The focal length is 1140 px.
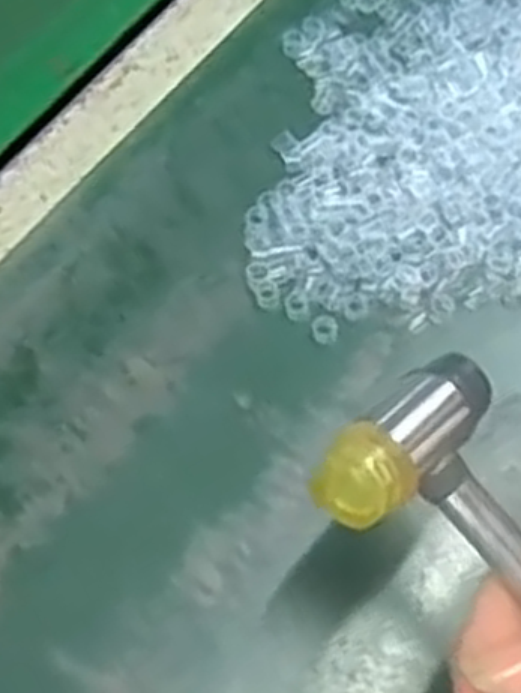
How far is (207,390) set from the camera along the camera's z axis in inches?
15.78

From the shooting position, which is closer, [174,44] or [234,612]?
[234,612]

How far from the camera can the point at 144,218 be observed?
0.432 metres

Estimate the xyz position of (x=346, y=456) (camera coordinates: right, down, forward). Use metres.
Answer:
(0.022, 0.028, 0.289)

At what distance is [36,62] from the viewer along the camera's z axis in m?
0.483

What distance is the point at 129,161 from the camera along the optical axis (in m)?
0.442

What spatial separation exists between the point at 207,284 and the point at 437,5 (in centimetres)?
15.6

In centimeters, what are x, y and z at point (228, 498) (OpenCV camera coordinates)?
(-1.0, 5.1, 38.5)

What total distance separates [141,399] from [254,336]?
1.80 inches

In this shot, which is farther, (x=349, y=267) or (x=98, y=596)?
(x=349, y=267)

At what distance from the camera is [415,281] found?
1.345ft

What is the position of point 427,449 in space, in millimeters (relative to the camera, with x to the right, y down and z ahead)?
(45, 28, 305)

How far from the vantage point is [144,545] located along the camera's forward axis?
379 millimetres

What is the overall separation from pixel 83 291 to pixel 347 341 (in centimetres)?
9.8

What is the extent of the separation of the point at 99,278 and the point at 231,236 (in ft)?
0.168

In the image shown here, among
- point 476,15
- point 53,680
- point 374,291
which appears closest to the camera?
point 53,680

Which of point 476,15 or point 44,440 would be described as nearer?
point 44,440

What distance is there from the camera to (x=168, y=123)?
44.7cm

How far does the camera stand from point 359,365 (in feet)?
1.323

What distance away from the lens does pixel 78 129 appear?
45.1 cm

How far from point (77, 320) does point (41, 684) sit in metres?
0.126

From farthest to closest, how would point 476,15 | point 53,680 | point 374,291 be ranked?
point 476,15, point 374,291, point 53,680

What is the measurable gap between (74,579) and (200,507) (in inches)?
1.84
